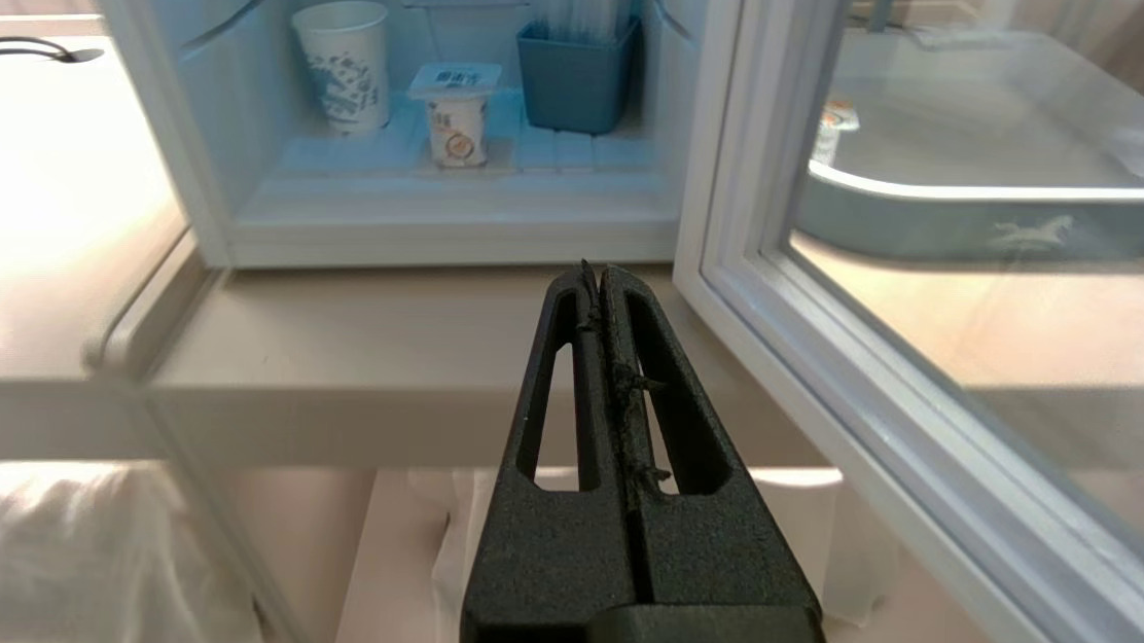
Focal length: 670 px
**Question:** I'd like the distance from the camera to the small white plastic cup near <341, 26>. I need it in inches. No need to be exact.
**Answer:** That's 21 inches.

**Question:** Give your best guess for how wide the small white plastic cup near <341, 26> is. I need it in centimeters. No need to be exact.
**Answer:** Probably around 6 centimeters.

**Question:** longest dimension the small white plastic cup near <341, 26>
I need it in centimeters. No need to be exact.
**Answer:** It's about 10 centimeters long.

